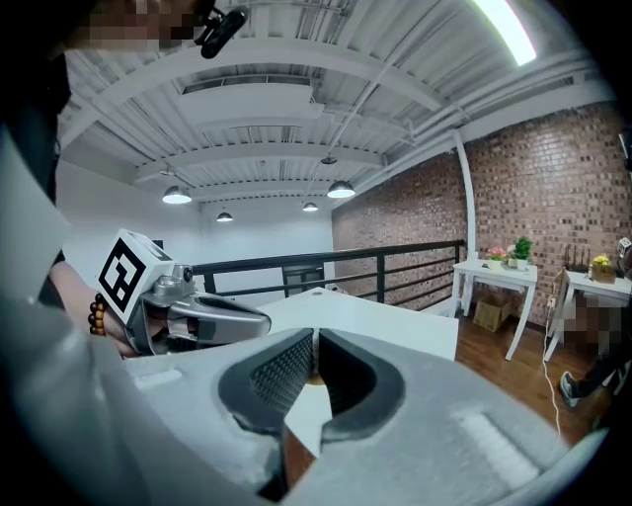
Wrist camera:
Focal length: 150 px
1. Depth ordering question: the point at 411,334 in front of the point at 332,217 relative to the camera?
yes
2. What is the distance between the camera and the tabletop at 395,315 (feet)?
2 ft
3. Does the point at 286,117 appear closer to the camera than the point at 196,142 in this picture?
yes
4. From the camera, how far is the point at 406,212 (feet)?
9 ft
